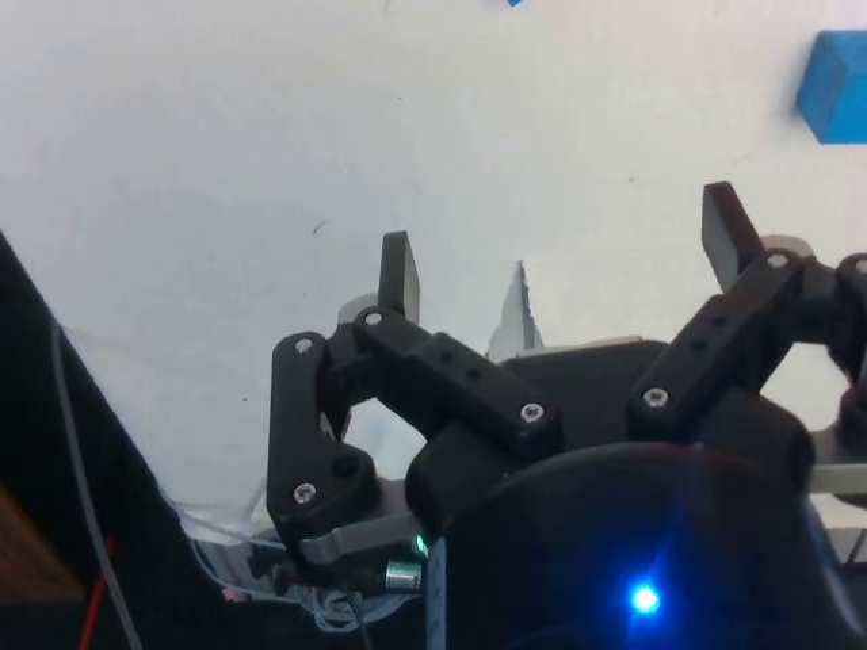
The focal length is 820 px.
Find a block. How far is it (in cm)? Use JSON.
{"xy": [832, 95], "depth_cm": 48.3}
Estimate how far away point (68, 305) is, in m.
0.653
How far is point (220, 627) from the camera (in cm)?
106.5
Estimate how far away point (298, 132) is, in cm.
54.3
